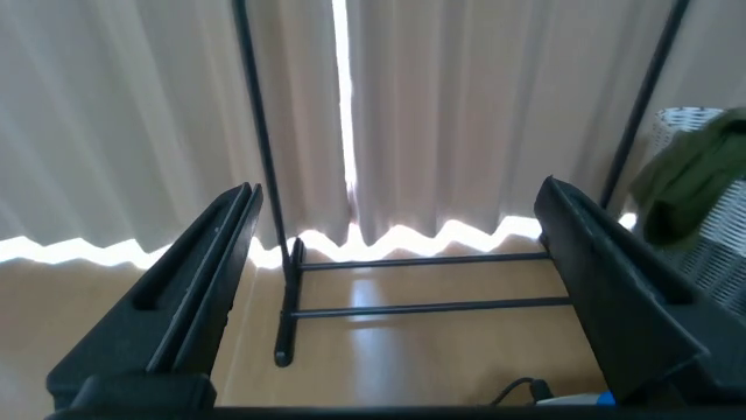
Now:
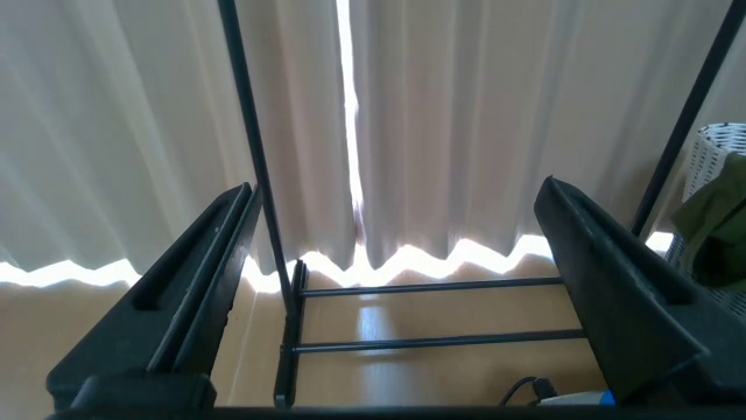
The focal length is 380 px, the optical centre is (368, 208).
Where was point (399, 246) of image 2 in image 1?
[391, 226]
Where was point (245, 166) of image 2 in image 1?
[250, 151]
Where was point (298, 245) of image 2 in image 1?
[297, 224]
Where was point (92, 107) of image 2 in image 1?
[110, 92]
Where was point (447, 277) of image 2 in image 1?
[435, 254]
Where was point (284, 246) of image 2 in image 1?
[285, 223]
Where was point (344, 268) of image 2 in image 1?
[339, 245]
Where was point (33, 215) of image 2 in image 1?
[50, 194]
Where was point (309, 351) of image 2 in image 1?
[306, 316]
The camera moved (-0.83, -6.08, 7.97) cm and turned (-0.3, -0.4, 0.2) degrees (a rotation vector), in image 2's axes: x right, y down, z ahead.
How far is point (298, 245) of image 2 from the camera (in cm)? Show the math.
Same point in image 1: (297, 224)
Lens distortion: small
Without the rotation = (297, 224) rotated by (0.3, 0.4, -0.2) degrees = (300, 222)
Shift in y = 222 − 245 = -23 px
Pixels from centre = 222 − 208 = 14 px
Depth = (focal length × move down − pixels from centre × move ahead) ÷ shift = (380 × (-6.08) − 14 × 7.97) ÷ (-23) = (-2310.4 − 111.58) ÷ (-23) = -2421.98 ÷ (-23) = 105.3 cm
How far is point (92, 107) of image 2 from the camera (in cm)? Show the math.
Same point in image 1: (110, 92)
Lens distortion: small
Without the rotation = (110, 92) rotated by (0.3, 0.4, -0.2) degrees = (113, 91)
Shift in x = 113 − 92 = 21 px
Pixels from centre = 113 − 368 = -255 px
Depth = (focal length × move right − pixels from centre × move ahead) ÷ shift = (380 × (-0.83) − (-255) × 7.97) ÷ 21 = (-315.4 − (-2032.35)) ÷ 21 = 1716.95 ÷ 21 = 81.8 cm
